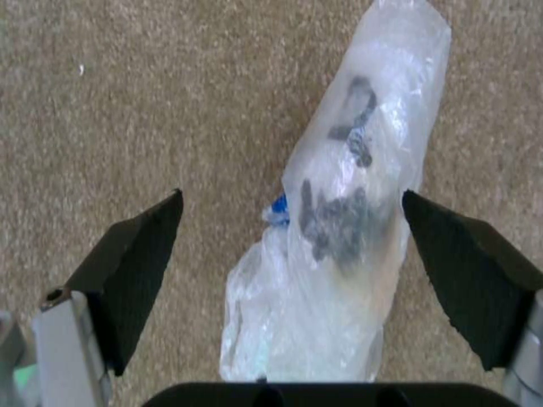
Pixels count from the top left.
### What's the distance to the point at x=57, y=41 from the camera position in meters? Roughly is fine.
About 0.16 m from the camera.

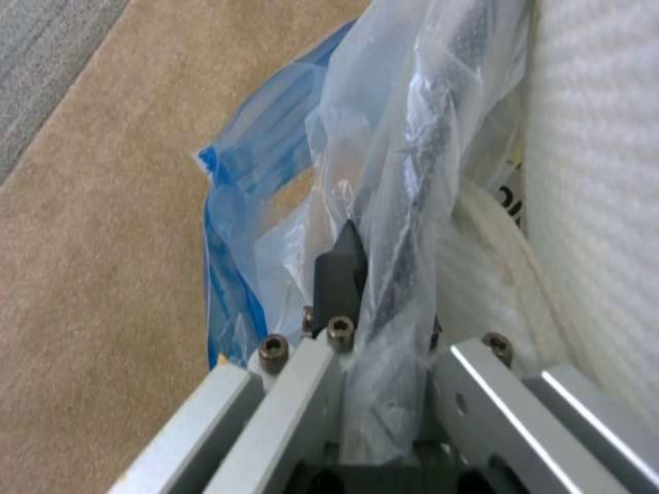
### What's the distance to the point at x=197, y=37 from the camera position in meters? Roughly is fine.
About 0.66 m from the camera.

